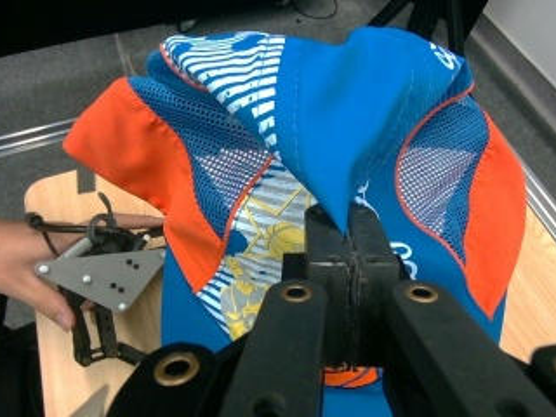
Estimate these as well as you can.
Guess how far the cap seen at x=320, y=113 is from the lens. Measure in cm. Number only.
10.3
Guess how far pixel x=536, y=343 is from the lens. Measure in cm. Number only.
39.7
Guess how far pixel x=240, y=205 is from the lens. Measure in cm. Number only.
13.7
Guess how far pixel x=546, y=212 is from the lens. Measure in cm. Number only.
115.0
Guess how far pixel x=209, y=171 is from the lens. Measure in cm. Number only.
14.1
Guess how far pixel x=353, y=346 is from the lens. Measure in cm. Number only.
8.2
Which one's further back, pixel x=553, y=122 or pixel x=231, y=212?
pixel x=553, y=122
